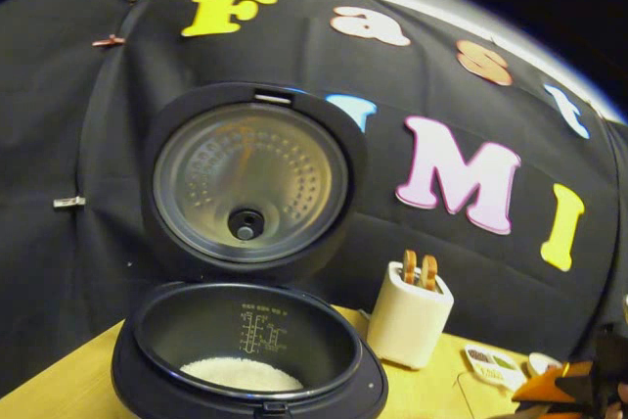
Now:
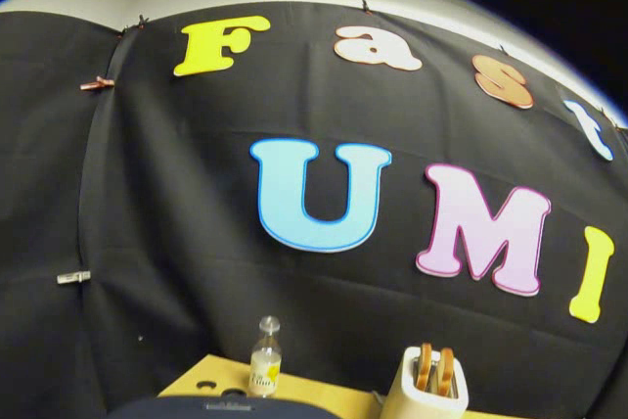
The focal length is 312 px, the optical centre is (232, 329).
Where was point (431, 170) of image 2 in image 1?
[410, 120]
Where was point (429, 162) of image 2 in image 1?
[409, 114]
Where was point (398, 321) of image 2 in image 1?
[380, 244]
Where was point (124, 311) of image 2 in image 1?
[115, 239]
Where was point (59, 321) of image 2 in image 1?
[51, 242]
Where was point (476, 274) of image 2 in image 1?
[452, 209]
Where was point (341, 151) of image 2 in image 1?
[331, 100]
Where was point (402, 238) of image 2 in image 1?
[383, 174]
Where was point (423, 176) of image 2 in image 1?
[403, 125]
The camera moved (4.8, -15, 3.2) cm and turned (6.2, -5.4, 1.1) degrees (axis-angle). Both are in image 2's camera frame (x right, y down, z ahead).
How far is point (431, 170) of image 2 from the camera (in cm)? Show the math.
Same point in image 1: (410, 120)
Lens distortion: too large to triangulate
Estimated depth ≈ 52.5 cm
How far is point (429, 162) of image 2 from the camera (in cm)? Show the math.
Same point in image 1: (409, 114)
Lens distortion: too large to triangulate
Estimated depth ≈ 52.1 cm
